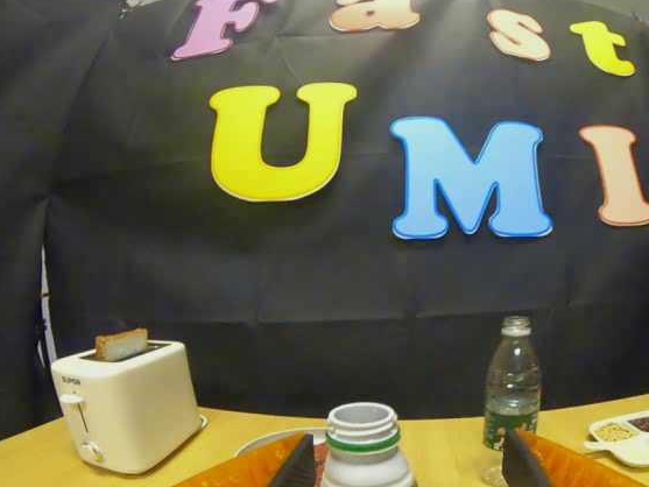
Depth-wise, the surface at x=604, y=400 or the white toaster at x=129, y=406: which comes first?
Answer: the white toaster at x=129, y=406
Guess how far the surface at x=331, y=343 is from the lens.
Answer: 70.1 cm
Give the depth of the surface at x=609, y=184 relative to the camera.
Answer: 71.2 cm
